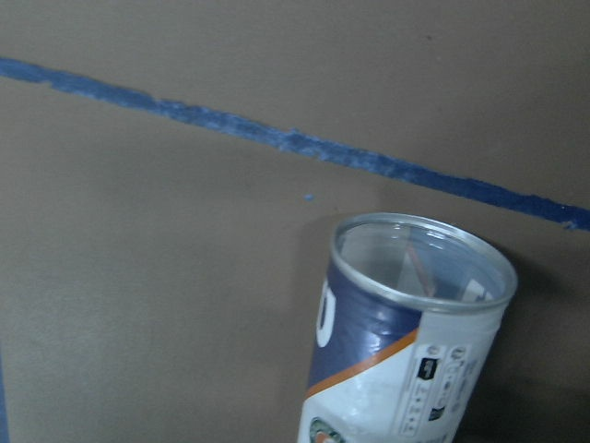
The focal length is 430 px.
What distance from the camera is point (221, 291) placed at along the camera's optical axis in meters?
0.25

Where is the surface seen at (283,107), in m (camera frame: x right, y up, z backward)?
(-0.006, 0.055, -0.202)

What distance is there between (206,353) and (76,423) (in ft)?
0.43

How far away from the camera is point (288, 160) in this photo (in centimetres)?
21.1

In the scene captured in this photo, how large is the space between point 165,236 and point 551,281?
204 millimetres

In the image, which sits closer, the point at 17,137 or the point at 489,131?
the point at 489,131

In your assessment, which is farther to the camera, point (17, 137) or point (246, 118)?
point (17, 137)

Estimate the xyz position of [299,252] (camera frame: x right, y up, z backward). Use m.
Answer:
(0.002, -0.015, -0.230)

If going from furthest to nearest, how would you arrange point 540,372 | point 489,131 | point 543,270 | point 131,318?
1. point 131,318
2. point 540,372
3. point 543,270
4. point 489,131

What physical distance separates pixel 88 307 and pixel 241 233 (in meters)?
0.12

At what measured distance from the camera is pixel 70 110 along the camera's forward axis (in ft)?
0.72

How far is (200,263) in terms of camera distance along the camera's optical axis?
0.795 feet

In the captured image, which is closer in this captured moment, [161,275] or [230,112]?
[230,112]

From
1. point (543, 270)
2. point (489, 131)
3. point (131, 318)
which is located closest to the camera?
point (489, 131)

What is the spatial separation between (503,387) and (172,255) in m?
0.20

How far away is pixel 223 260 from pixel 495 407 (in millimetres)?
179

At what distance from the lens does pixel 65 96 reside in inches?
8.54

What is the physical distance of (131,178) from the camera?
22.9cm

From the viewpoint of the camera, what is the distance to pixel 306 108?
201 millimetres

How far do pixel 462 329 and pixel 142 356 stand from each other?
0.20 meters

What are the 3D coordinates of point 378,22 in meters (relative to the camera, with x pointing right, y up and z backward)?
(0.035, 0.086, -0.183)

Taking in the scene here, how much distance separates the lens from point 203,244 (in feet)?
0.78

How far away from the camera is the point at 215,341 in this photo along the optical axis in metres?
0.26
